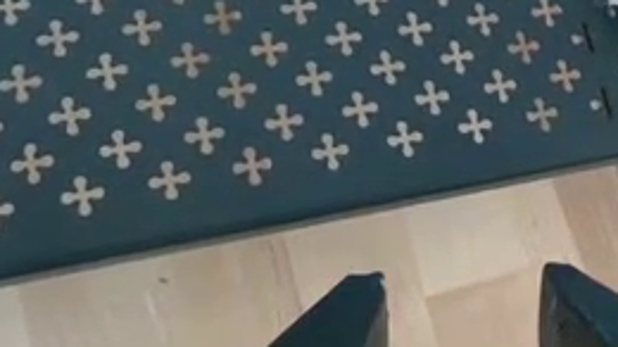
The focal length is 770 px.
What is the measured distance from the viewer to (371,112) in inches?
6.32

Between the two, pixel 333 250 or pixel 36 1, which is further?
pixel 333 250

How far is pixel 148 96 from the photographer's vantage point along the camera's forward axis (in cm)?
15.6

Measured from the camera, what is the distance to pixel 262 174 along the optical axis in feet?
0.510

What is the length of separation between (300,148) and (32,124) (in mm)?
51

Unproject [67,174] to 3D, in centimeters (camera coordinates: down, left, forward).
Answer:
(0.0, 4.5, 15.1)

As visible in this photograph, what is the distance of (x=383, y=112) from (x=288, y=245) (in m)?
0.138

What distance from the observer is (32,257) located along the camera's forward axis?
14.7cm

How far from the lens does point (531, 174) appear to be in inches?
6.41

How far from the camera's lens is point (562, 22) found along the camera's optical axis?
0.559 ft

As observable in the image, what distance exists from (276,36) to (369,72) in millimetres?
21

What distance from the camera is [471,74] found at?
0.541ft

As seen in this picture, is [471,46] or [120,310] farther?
[120,310]

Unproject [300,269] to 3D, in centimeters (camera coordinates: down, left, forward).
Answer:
(3.6, 0.2, 29.0)

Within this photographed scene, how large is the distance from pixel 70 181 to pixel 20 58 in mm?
26

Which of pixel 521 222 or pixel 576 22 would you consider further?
pixel 521 222

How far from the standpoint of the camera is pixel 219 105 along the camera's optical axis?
15.7 centimetres

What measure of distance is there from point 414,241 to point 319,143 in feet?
0.489

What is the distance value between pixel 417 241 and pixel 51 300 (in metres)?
0.133

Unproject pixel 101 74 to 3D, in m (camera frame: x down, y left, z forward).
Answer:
(-0.019, 0.040, 0.156)

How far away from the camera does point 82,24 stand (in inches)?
6.19
